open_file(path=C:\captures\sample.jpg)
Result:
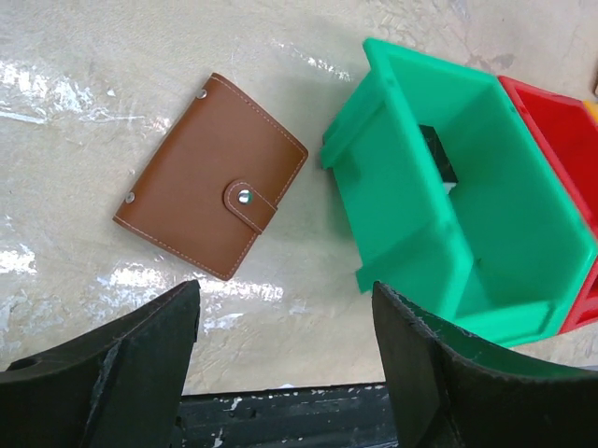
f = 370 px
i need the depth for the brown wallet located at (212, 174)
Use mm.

Estimated at 217 millimeters.

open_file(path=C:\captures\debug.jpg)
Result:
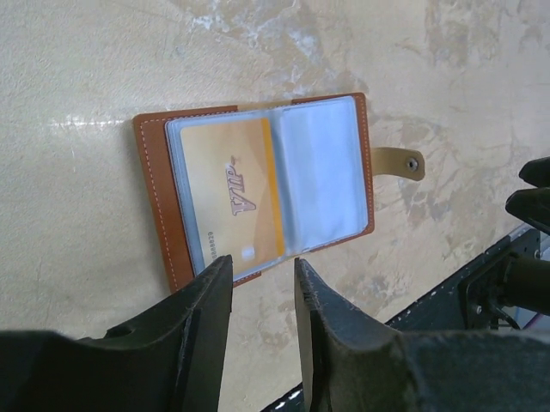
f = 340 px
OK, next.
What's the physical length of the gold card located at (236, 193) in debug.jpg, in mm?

Somewhere around 84 millimeters.

